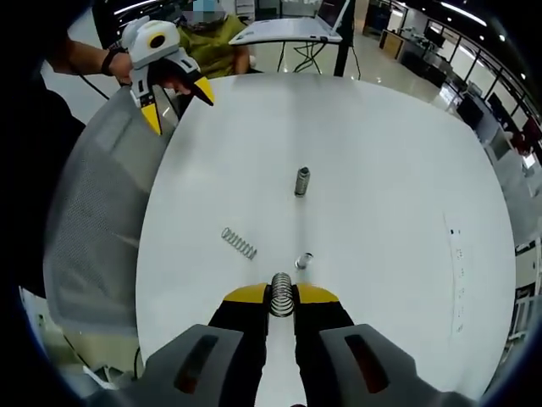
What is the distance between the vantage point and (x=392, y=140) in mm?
319

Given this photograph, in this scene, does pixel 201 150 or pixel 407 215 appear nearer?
pixel 407 215

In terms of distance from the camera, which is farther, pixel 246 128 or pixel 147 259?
pixel 246 128

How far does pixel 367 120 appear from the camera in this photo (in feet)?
1.113

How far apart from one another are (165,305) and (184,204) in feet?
0.531

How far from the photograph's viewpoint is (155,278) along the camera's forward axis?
211 millimetres

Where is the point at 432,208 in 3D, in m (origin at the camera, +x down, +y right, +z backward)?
(0.002, 0.300, -0.256)

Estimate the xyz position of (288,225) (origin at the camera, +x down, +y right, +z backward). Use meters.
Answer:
(0.026, 0.013, -0.245)

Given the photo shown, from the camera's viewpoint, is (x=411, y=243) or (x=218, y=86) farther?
(x=218, y=86)

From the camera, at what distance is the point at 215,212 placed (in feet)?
0.830

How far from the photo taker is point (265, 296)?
96 mm

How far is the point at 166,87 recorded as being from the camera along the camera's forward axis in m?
0.204

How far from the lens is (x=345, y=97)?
1.228 feet

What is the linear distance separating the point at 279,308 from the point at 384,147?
35.3cm

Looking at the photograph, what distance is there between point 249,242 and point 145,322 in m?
0.227

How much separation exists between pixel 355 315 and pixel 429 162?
14.59 inches

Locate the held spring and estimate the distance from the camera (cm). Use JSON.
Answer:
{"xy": [281, 293], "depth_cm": 10.8}

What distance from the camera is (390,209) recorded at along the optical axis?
0.254 m
